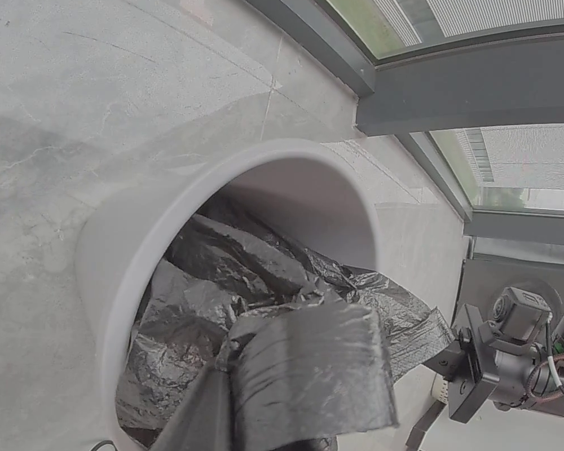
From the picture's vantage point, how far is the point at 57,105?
23.8 cm

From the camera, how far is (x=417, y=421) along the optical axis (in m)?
1.754

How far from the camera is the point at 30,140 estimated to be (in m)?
0.223

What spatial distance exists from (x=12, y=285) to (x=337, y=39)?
25.74 inches

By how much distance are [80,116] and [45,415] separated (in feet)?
1.189

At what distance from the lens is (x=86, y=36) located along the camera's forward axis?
0.807ft

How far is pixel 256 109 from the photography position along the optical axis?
443 mm

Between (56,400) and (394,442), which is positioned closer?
(56,400)

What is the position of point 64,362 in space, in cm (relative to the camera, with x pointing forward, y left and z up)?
(26.7, 24.6, -16.6)

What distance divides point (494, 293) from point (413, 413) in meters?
0.899

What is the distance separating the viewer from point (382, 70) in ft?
2.050

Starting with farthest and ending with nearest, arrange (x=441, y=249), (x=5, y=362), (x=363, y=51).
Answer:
(x=441, y=249), (x=363, y=51), (x=5, y=362)

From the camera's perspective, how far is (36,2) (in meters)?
0.195

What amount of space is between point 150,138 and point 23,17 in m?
0.209

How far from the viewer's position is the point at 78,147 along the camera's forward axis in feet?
0.859

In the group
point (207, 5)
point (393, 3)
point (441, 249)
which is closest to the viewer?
point (207, 5)

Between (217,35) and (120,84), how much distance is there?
0.175m

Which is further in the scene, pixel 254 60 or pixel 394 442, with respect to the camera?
pixel 394 442

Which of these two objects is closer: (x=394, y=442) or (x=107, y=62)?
(x=107, y=62)

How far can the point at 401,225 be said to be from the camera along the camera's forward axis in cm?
91.9

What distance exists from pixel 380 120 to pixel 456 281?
5.233 feet

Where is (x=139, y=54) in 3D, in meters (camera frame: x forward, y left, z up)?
(0.296, 0.169, 0.211)

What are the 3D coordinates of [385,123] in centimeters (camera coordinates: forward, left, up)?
(61.3, -23.0, 21.7)
